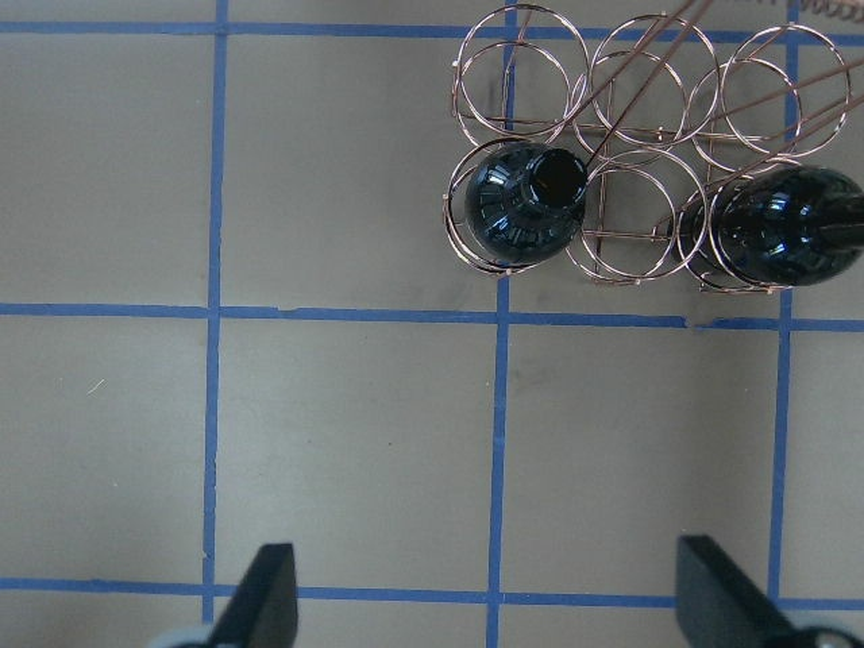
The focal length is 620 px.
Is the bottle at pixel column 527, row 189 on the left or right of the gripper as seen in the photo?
Right
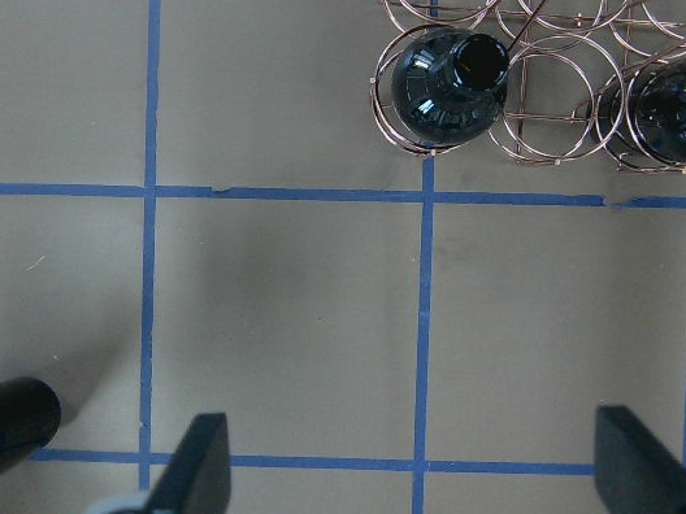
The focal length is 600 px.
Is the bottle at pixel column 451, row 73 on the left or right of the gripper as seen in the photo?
Right
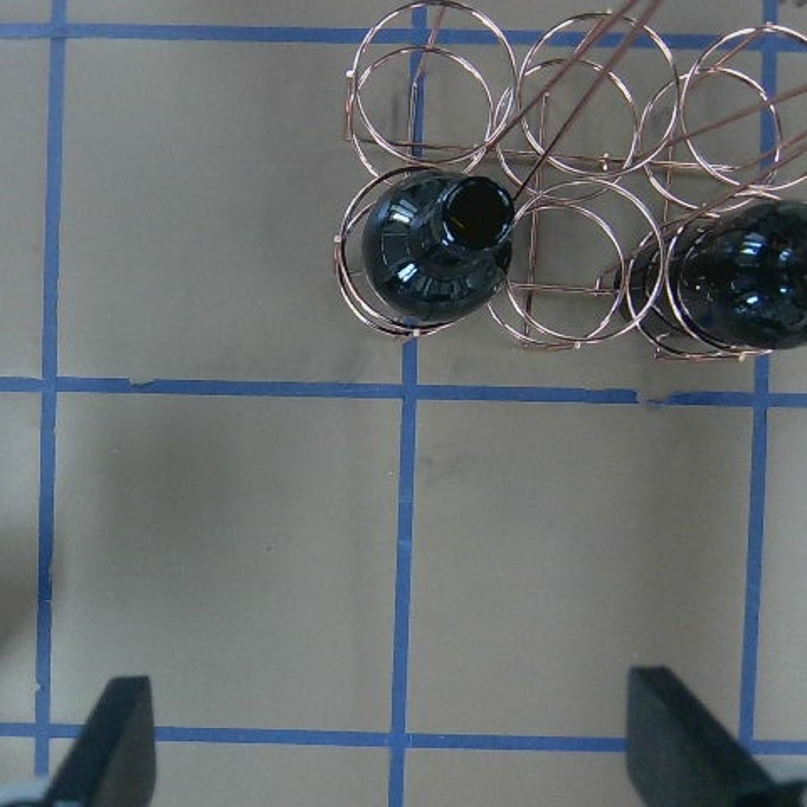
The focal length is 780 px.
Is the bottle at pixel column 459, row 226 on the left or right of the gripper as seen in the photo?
Right
